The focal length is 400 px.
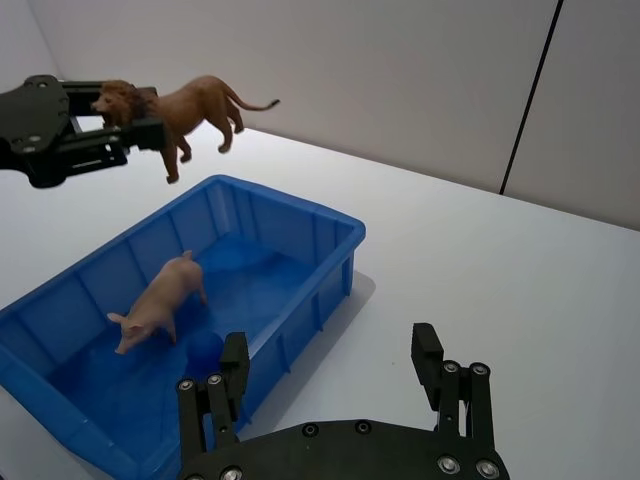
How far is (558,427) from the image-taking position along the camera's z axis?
0.873ft

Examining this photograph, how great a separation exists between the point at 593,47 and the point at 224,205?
1.267 ft

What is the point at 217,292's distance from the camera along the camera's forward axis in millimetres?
372

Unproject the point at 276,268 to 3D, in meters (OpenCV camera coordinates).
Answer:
(-0.042, 0.028, 0.393)

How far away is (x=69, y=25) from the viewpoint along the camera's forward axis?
778 millimetres

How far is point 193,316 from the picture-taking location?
1.151 feet

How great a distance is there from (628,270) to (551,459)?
227 mm

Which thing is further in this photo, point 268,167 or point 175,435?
point 268,167

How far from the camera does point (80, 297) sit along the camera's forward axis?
31.1 centimetres

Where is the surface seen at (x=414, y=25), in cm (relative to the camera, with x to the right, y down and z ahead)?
(10.8, -24.2, 44.0)

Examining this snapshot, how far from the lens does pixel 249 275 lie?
387 mm

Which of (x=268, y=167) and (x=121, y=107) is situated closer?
(x=121, y=107)

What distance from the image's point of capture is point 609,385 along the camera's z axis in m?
0.288

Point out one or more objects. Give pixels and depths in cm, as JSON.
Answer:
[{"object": "brown shaggy-maned toy lion", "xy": [185, 109], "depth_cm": 26.8}]

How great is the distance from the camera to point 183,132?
27.5cm

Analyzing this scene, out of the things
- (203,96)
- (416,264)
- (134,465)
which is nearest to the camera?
(134,465)

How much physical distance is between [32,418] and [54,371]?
0.035 m

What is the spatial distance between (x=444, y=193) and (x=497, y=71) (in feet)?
0.479
